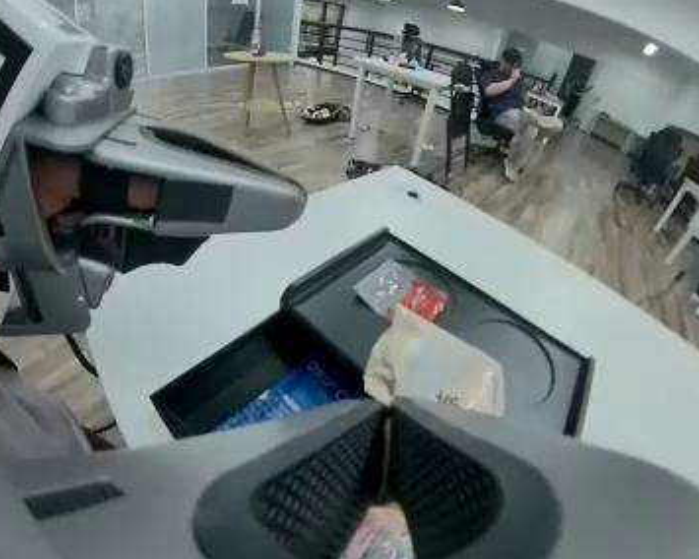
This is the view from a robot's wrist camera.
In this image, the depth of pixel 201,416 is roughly 22 cm.
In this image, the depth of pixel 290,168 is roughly 211 cm.
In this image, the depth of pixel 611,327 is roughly 33 cm.
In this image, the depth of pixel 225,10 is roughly 364 cm.
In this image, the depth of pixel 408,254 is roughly 29 cm.
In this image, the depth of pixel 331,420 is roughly 9 cm.
